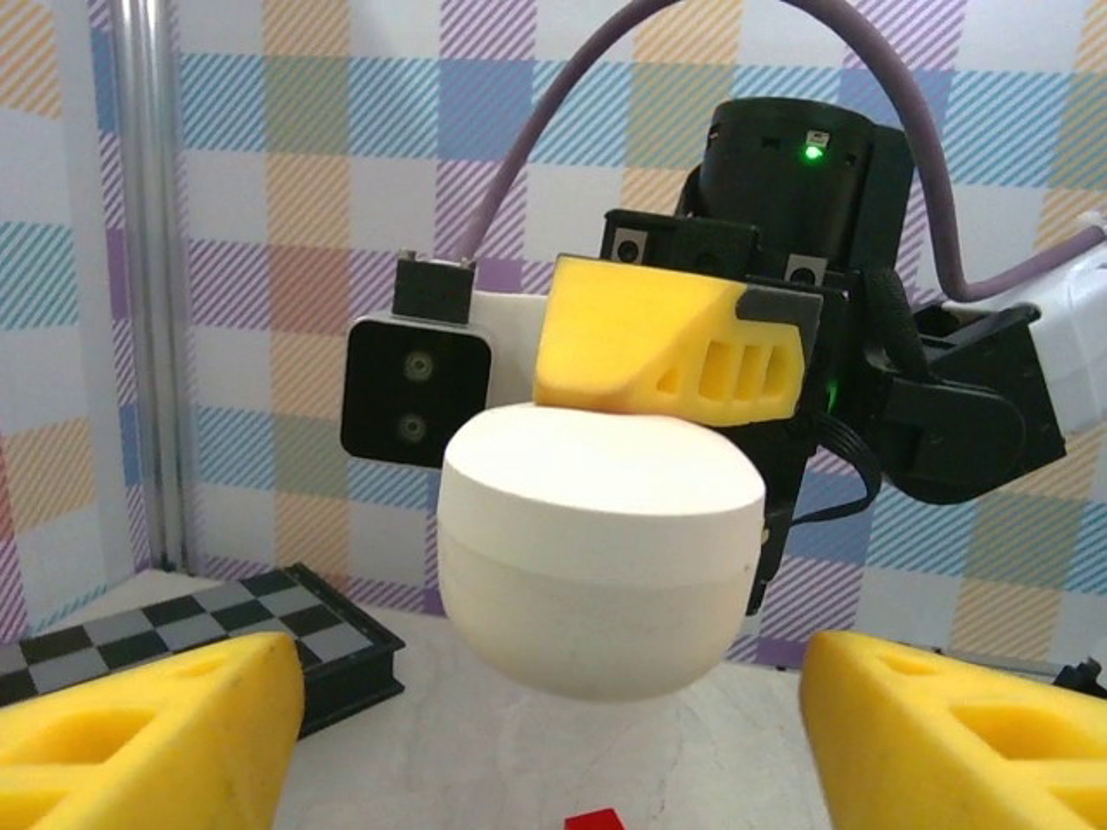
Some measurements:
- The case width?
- About 3.7 cm
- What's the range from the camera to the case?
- About 6.9 cm
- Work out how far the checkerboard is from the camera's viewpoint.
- About 52.2 cm
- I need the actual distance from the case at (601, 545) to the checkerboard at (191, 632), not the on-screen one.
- About 55.4 cm
